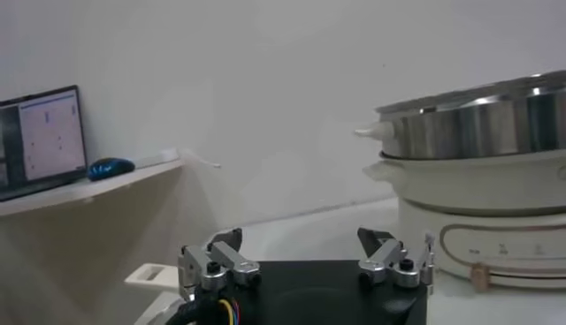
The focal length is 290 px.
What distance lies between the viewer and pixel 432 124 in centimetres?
32.7

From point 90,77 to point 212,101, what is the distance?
349 mm

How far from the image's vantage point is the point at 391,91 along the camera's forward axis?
0.701 metres

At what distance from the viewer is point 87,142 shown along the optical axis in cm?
80.4

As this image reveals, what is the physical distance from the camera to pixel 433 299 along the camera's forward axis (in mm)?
334

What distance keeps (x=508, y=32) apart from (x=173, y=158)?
2.772ft

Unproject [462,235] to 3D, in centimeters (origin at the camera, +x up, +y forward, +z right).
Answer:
(-8.0, 33.0, 20.3)

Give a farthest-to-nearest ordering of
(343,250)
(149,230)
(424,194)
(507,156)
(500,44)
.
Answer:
(149,230), (500,44), (343,250), (424,194), (507,156)

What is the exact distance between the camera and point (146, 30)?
742 mm

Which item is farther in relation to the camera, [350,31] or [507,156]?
[350,31]

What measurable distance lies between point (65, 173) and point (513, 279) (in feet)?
3.217

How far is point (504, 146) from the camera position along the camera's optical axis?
0.283m

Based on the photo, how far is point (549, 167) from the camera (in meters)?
0.276

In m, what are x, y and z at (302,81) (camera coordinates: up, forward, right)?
(0.206, 0.718, 0.040)

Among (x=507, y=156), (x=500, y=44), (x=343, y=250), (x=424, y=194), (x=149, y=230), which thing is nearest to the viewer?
(x=507, y=156)

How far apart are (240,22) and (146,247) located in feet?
2.166

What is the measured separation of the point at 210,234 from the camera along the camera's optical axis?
802 mm

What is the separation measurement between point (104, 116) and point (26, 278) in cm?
56.5

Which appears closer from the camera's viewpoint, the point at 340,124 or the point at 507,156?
the point at 507,156

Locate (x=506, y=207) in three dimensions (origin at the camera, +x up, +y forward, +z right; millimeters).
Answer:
(-44, 298, 229)

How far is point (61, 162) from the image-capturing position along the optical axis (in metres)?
0.796

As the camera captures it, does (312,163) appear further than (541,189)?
Yes

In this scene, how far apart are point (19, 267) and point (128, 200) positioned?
1.399 ft
